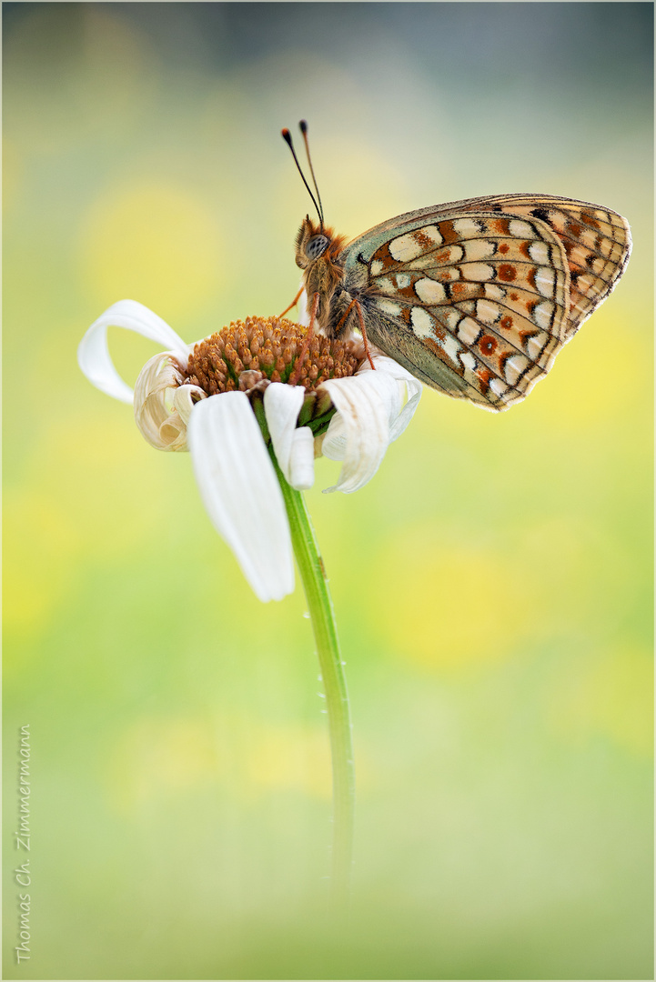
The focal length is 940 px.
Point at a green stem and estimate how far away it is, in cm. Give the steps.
Pixel: (330, 683)
Edges: (271, 451), (346, 898)
Size in the image = sqrt((346 - 271)^2 + (898 - 451)^2) = 453 px
True size: about 3.9 cm
Distance = focal length * true size / size in the image = 940 * 3.9 / 453 = 8.1 cm
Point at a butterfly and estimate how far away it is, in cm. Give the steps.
Pixel: (466, 286)
Edges: (297, 295), (619, 278)
Size in the image = sqrt((619 - 297)^2 + (295 - 278)^2) = 322 px
True size: about 3.6 cm
Distance = focal length * true size / size in the image = 940 * 3.6 / 322 = 10.5 cm
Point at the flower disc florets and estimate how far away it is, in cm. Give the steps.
Pixel: (272, 363)
Edges: (189, 356), (355, 372)
Size in the image = sqrt((355 - 189)^2 + (372 - 356)^2) = 167 px
True size: about 1.7 cm
Distance = focal length * true size / size in the image = 940 * 1.7 / 167 = 9.6 cm
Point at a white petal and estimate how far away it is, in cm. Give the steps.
Pixel: (243, 490)
Edges: (211, 395), (277, 598)
Size in the image = sqrt((277 - 211)^2 + (598 - 395)^2) = 213 px
True size: about 1.7 cm
Distance = focal length * true size / size in the image = 940 * 1.7 / 213 = 7.5 cm
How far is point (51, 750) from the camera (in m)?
0.118
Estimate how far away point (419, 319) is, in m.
0.106
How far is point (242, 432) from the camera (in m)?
0.081
